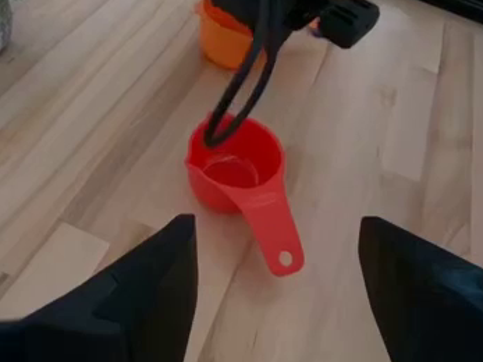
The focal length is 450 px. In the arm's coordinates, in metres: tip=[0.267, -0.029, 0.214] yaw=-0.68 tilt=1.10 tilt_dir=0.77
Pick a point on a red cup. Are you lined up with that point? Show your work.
Red cup: pixel (237, 170)
Where the gripper would land if lowered vertically: below the image
Error right in the image: about 0.031 m
Error up in the image: about 0.205 m
Image right, in the arm's axes = (cos(yaw), sin(yaw)) = (cos(-0.68), sin(-0.68)) = (0.778, -0.629)
Image up, in the arm's axes = (-sin(yaw), cos(yaw)) = (0.629, 0.778)
Move = error right * image right + error up * image up = 0.031 * (0.778, -0.629) + 0.205 * (0.629, 0.778) = (0.153, 0.140) m
New position = tip + move = (0.267, -0.029) + (0.153, 0.140) = (0.420, 0.111) m
Length of the move = sqrt(0.153^2 + 0.140^2) = 0.207 m
Lined up (within 0.02 m)? 0.207 >= 0.02, so no
